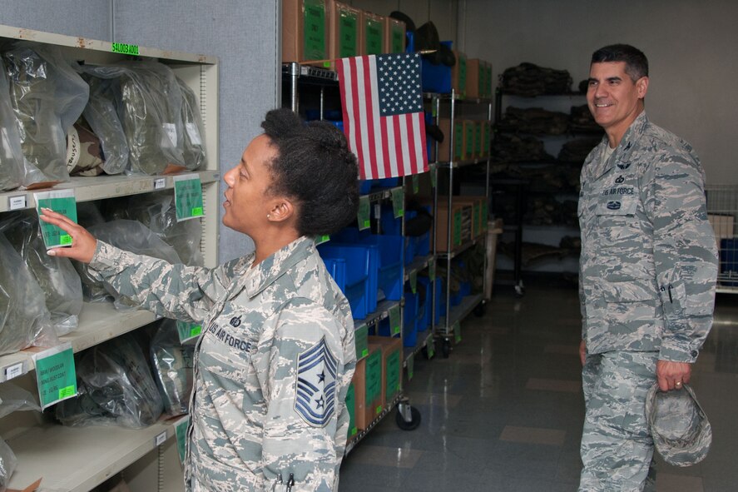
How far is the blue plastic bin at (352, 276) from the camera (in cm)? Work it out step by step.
Edges: (327, 243), (366, 316)
Actual size ≈ 40.6 cm
Size in the image = √((366 - 327)² + (316 - 243)²) = 83 px
Focal length ≈ 820 px
Distance = focal length × actual size / size in the image = 820 × 40.6 / 83 = 401.1 cm
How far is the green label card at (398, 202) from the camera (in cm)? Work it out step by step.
Edges: (397, 187), (398, 218)
Actual size ≈ 17.3 cm
Size in the image = √((398 - 397)² + (218 - 187)²) = 31 px
Distance = focal length × actual size / size in the image = 820 × 17.3 / 31 = 457.6 cm
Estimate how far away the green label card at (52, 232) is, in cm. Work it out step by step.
Edges: (55, 190), (55, 248)
Actual size ≈ 14.6 cm
Size in the image = 248 - 190 = 58 px
Distance = focal length × actual size / size in the image = 820 × 14.6 / 58 = 206.4 cm
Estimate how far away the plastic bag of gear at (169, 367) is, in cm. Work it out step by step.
Edges: (171, 319), (171, 417)
Actual size ≈ 34.0 cm
Size in the image = 417 - 319 = 98 px
Distance = focal length × actual size / size in the image = 820 × 34.0 / 98 = 284.5 cm
